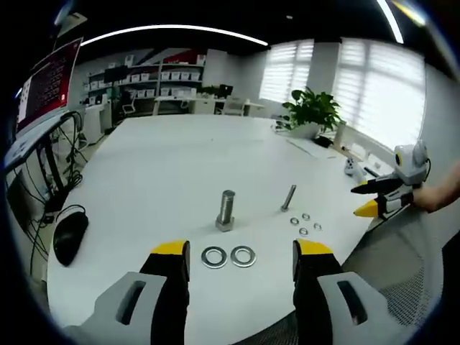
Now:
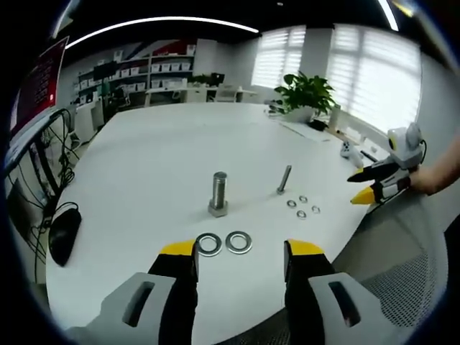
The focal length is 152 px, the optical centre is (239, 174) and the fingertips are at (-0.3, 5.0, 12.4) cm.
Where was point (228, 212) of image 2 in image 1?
[234, 227]
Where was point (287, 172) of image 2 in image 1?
[291, 191]
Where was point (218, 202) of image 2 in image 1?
[225, 217]
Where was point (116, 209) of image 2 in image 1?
[123, 216]
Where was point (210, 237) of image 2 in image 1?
[216, 250]
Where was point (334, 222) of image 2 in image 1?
[335, 239]
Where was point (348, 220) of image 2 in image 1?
[348, 236]
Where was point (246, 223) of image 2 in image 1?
[251, 238]
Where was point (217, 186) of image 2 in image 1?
[225, 203]
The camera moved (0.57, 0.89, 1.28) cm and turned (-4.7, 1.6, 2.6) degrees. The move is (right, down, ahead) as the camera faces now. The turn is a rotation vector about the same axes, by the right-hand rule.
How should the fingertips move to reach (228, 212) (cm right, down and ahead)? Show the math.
Same point in image 1: (234, 227)
Lens distortion: small
Without the rotation = (234, 227) rotated by (4.7, -1.6, -2.6) degrees = (232, 214)
Shift in x = 232 − 228 = 4 px, too small to triangulate
Depth by eye ≈ 24.0 cm
Right of the camera = (x − centre x) × depth ÷ focal length = (228 − 239) × 24.0 ÷ 152 = -1.7 cm
Down from the camera = (y − centre y) × depth ÷ focal length = (212 − 174) × 24.0 ÷ 152 = 6.0 cm
From the fingertips = (right, down, depth) − fingertips = (-1.7, 6.0, 24.0) − (-0.3, 5.0, 12.4) = (-1.4, 1.0, 11.6) cm
Is that point where the fingertips would close? no
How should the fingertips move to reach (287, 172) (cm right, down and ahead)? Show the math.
Same point in image 1: (291, 191)
Lens distortion: small
Without the rotation = (291, 191) rotated by (4.7, -1.6, -2.6) degrees = (286, 176)
Shift in y = 176 − 172 = 4 px, too small to triangulate
Depth by eye ≈ 26.9 cm
Right of the camera ≈ 8.7 cm
Down from the camera ≈ -0.3 cm
From the fingertips = (right, down, depth) − fingertips = (8.7, -0.3, 26.9) − (-0.3, 5.0, 12.4) = (9.0, -5.3, 14.5) cm
Is that point where the fingertips would close? no
